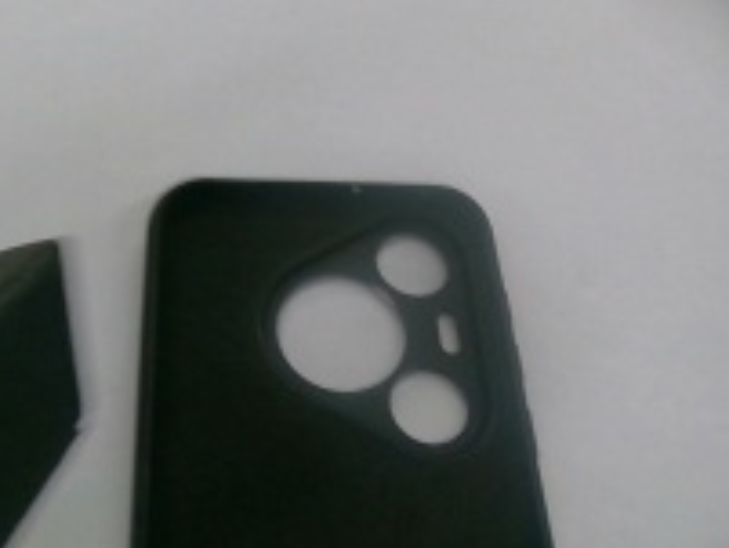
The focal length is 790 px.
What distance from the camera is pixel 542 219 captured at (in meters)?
0.206

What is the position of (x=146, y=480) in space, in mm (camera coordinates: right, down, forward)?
(-41, 39, 151)

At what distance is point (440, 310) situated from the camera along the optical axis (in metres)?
0.184

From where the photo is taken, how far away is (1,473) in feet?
0.247

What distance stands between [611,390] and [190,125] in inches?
4.82

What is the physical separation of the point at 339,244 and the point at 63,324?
0.105 m

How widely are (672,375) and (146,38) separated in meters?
0.162

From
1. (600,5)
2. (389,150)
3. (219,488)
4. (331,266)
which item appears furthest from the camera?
(600,5)

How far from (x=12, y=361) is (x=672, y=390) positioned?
154 millimetres

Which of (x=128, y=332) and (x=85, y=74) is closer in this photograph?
(x=128, y=332)

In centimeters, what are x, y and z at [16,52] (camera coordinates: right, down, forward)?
(-9.0, -5.7, 20.3)

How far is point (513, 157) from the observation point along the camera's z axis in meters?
0.216

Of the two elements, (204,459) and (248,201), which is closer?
(204,459)

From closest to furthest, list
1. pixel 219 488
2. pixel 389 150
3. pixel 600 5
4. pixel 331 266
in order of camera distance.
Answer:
pixel 219 488, pixel 331 266, pixel 389 150, pixel 600 5

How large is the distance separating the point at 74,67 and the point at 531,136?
125 mm

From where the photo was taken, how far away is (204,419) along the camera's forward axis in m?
0.160

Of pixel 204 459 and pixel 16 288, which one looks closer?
pixel 16 288

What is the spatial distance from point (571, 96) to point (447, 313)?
0.292 ft

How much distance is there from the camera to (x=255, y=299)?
17.6cm

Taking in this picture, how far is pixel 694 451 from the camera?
0.178 meters

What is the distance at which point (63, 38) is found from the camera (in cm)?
20.9

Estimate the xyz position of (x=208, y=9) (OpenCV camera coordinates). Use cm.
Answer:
(-4.4, -7.6, 22.4)

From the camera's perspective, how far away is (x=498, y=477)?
0.164 metres
